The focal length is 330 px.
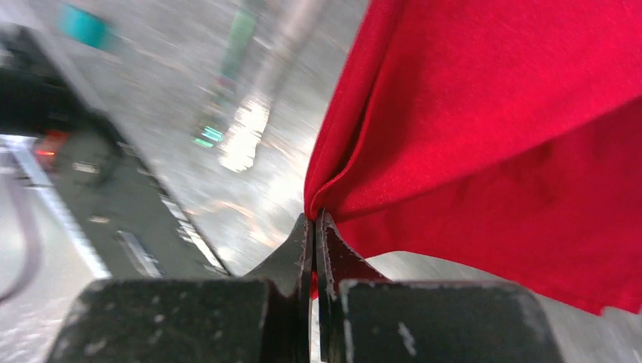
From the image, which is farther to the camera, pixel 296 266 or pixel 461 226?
pixel 461 226

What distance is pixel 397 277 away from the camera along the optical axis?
0.797 feet

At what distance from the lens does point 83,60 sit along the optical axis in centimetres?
33.4

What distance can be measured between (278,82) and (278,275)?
0.214 m

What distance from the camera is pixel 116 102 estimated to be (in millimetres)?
323

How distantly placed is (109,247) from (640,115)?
1.356 ft

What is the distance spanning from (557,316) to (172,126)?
335 mm

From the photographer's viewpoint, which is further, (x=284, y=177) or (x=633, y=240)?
(x=284, y=177)

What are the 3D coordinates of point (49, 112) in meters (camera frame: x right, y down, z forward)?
(-0.272, -0.071, 0.327)

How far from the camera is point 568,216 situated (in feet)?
0.520

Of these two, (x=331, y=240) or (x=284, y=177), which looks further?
(x=284, y=177)

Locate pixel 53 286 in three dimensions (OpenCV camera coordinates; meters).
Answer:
(-0.302, 0.118, 0.368)

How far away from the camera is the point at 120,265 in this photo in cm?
32.8

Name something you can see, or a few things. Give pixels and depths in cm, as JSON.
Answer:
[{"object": "napkin", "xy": [492, 128], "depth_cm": 14.3}]

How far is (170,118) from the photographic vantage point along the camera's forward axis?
0.302m

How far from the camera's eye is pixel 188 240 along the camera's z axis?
0.303 metres

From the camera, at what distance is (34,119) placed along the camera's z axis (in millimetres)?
317

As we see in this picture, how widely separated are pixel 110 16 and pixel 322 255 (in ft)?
1.166
